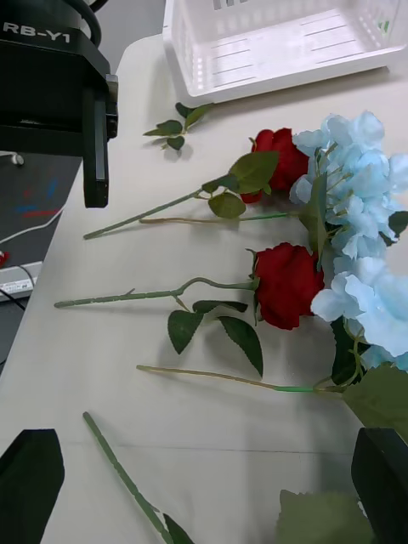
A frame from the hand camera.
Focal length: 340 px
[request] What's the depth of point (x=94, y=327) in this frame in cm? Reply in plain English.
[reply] The estimated depth of point (x=94, y=327) from the camera is 38.1cm.
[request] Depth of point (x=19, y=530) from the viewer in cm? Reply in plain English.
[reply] The camera is separated from point (x=19, y=530) by 7.8cm.
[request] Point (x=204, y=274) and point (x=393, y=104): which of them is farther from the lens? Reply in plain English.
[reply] Ranking point (x=204, y=274) and point (x=393, y=104) by depth, the farther comes out as point (x=393, y=104).
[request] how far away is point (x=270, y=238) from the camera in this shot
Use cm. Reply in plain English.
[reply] The camera's distance to point (x=270, y=238) comes out to 39.2cm.
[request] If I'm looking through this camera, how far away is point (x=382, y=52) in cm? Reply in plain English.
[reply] The z-distance from the camera to point (x=382, y=52) is 47.8cm.
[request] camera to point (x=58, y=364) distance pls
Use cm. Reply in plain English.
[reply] Point (x=58, y=364) is at a depth of 36.7cm.
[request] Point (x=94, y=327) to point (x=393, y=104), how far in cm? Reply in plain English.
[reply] The Euclidean distance from point (x=94, y=327) to point (x=393, y=104) measures 50.7cm.
